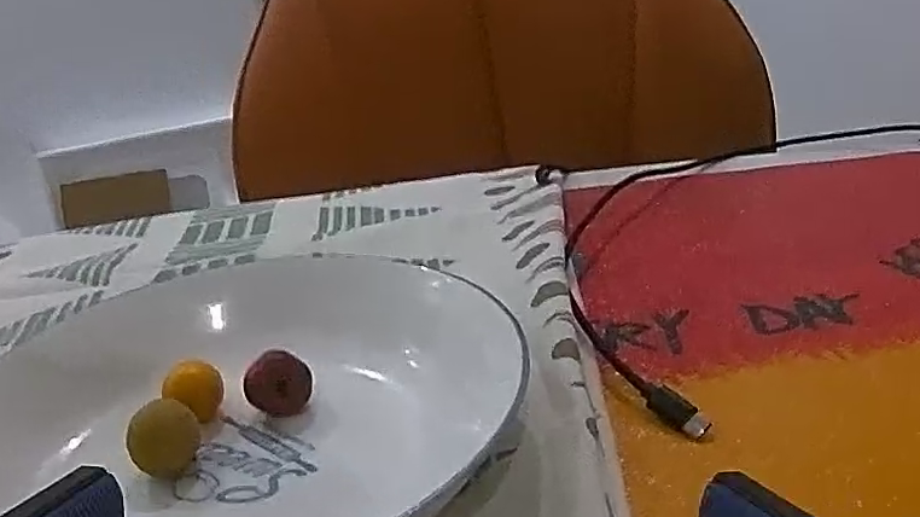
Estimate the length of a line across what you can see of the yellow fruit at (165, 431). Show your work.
Actual size ≈ 2.7 cm
Edges: (145, 472), (180, 401)
Size in pixels = sqrt((180 - 145)^2 + (472 - 401)^2) = 79 px
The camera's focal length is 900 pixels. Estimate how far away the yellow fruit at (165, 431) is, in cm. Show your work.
Depth = focal length * actual size / size in pixels = 900 * 2.7 / 79 = 30.8 cm
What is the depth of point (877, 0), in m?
1.015
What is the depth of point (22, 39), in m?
1.708
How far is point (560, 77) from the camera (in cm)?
80.5
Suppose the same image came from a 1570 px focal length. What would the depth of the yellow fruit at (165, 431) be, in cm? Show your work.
Depth = focal length * actual size / size in pixels = 1570 * 2.7 / 79 = 53.7 cm
